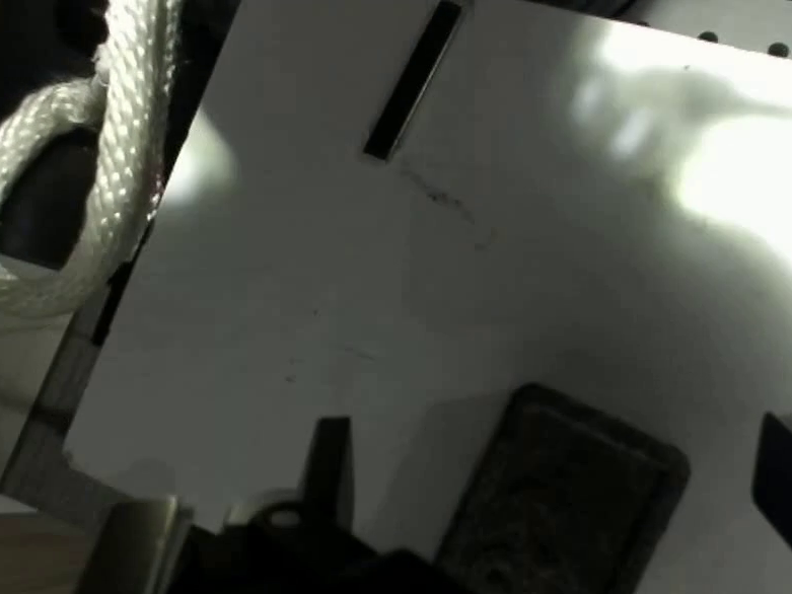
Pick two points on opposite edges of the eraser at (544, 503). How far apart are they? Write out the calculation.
Real size ≈ 5.0 cm
Edges: (474, 468), (649, 556)
Size in the image = √((649 − 474)² + (556 − 468)²) = 196 px
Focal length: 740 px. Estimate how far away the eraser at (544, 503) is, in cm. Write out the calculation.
Distance from the camera = focal length × real size ÷ size in the image = 740 × 5.0 ÷ 196 = 18.9 cm
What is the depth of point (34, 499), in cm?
114.5
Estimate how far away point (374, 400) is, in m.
0.235
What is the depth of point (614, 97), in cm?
23.6
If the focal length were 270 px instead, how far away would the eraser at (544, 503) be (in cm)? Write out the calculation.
Distance from the camera = focal length × real size ÷ size in the image = 270 × 5.0 ÷ 196 = 6.9 cm
